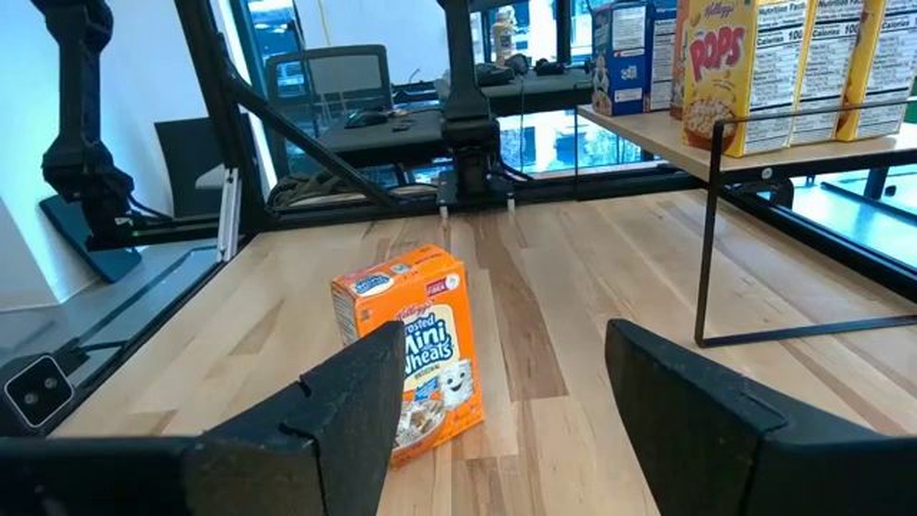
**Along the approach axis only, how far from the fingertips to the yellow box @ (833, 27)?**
25.9 centimeters

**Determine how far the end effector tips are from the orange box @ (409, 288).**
16.6 centimeters

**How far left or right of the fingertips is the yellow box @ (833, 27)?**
right by 24.0 centimeters

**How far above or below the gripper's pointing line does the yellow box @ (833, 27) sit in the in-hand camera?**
up by 9.3 centimeters

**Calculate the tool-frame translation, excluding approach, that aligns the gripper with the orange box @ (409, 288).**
left by 4.5 centimeters; down by 5.5 centimeters

